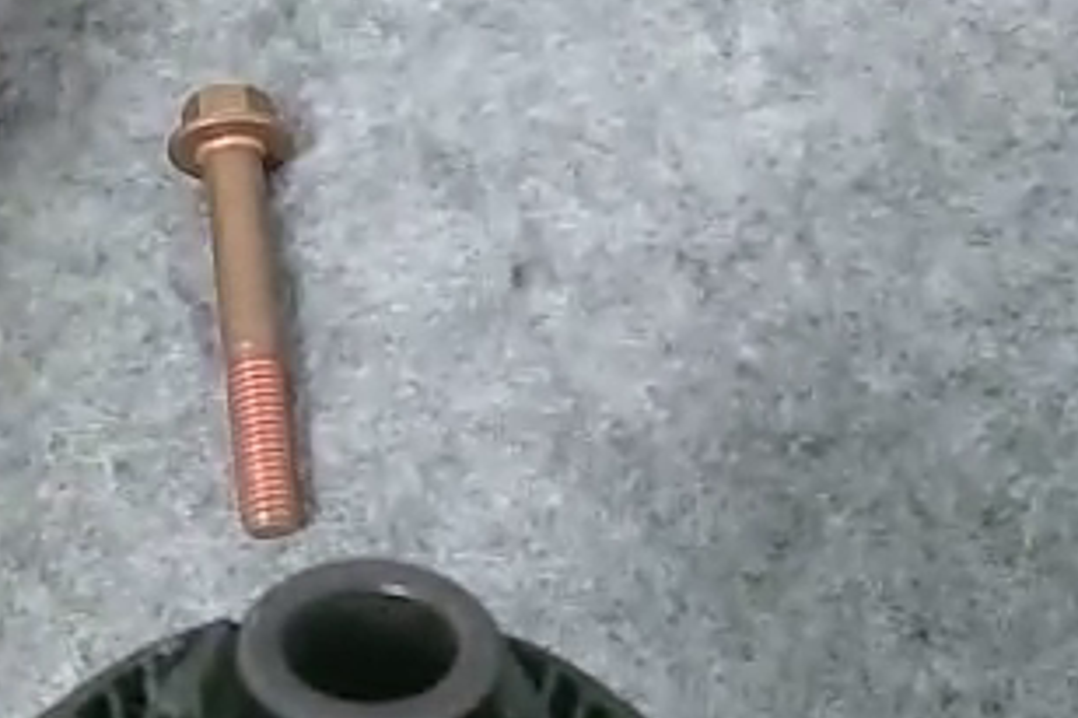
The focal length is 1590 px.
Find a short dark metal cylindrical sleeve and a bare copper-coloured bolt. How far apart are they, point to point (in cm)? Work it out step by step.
Short dark metal cylindrical sleeve: at (372, 667), depth ≈ 13.0 cm
Bare copper-coloured bolt: at (232, 134), depth ≈ 25.5 cm
Offset in the image plane ≈ 6.9 cm
Depth offset = 25.5 − 13.0 = 12.5 cm
Straight-line distance = √(offset in the image plane² + depth offset²) = √(6.9² + 12.5²) = 14.3 cm
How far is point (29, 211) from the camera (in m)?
0.273
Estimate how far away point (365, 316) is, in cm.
25.1
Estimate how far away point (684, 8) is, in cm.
25.8
